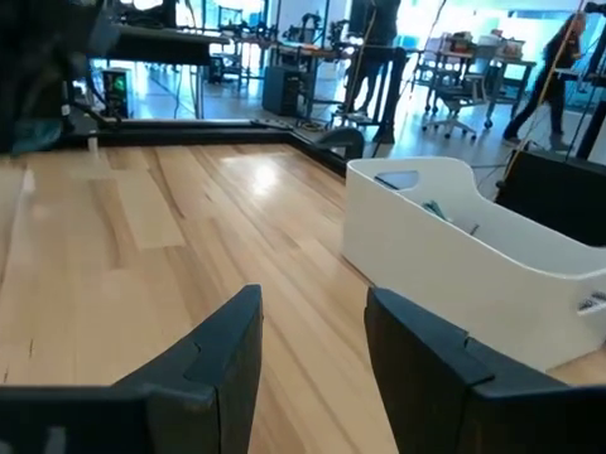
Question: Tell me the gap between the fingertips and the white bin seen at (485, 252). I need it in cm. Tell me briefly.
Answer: 16.0 cm away.

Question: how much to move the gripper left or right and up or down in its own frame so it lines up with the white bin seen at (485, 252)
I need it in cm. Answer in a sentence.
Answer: Move the gripper 10.5 cm right and 3.8 cm down.

